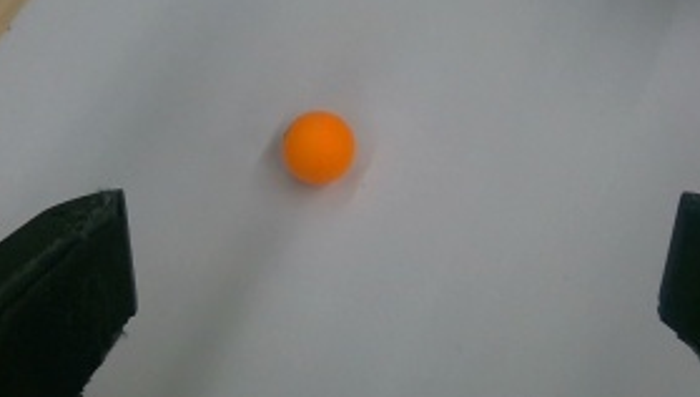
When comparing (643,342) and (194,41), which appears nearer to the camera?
(643,342)

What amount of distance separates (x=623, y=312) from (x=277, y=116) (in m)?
0.23

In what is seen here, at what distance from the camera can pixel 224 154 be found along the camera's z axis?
0.33 m

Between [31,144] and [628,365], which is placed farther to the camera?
[31,144]

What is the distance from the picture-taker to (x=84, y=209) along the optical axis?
0.255 feet

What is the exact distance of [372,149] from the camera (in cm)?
33.1

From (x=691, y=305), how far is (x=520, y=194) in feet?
0.81

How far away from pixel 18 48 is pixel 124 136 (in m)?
0.10

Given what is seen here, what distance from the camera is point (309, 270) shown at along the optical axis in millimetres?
314

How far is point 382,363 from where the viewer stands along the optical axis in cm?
30.2

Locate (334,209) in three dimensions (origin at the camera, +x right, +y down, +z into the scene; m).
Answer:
(-0.009, 0.006, 0.323)

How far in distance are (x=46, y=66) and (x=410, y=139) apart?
0.24m

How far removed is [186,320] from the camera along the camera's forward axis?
30.8 cm

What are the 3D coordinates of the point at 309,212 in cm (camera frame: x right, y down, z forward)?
(-2.4, 0.8, 32.2)

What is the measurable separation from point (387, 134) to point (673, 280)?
255 millimetres

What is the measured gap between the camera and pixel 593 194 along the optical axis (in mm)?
324

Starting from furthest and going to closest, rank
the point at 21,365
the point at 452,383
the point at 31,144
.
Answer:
the point at 31,144, the point at 452,383, the point at 21,365

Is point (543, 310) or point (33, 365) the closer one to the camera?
point (33, 365)

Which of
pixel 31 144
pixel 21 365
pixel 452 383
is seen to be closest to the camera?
pixel 21 365

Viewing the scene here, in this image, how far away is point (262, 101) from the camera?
0.34m

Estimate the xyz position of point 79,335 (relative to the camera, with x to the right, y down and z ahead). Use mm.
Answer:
(-36, 18, 72)

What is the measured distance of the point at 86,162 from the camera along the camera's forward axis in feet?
1.08

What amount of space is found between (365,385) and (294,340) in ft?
0.15
